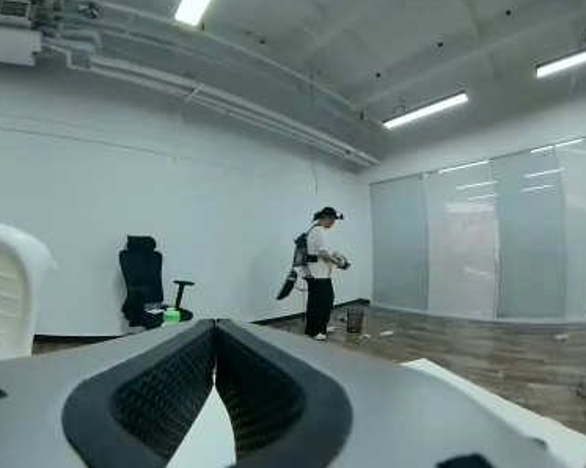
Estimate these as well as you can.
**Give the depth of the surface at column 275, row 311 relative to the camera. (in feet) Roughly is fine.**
The surface at column 275, row 311 has a depth from the camera of 11 feet.

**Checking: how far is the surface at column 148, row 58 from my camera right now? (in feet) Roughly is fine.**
From the lens, the surface at column 148, row 58 is about 6 feet away.

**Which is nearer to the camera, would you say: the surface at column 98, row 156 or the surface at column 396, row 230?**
Of the two, the surface at column 98, row 156 and the surface at column 396, row 230, the one nearest the camera is the surface at column 98, row 156.

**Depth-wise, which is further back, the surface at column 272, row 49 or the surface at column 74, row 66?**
Of the surface at column 272, row 49 and the surface at column 74, row 66, the camera is farther from the surface at column 272, row 49.

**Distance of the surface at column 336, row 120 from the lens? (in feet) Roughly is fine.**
In this image, the depth of the surface at column 336, row 120 is roughly 14 feet.

